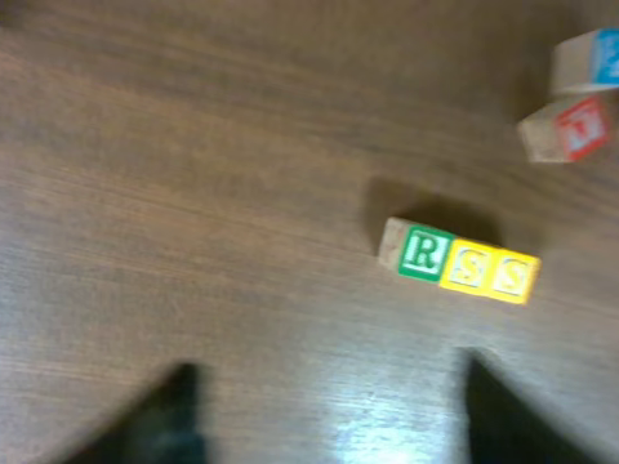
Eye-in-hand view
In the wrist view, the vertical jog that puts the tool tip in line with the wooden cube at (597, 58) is 57 millimetres up.
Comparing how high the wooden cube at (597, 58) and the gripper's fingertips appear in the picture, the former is higher.
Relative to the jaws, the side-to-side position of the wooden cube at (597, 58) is 166 millimetres to the right.
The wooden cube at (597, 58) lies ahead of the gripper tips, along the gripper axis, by 195 millimetres.
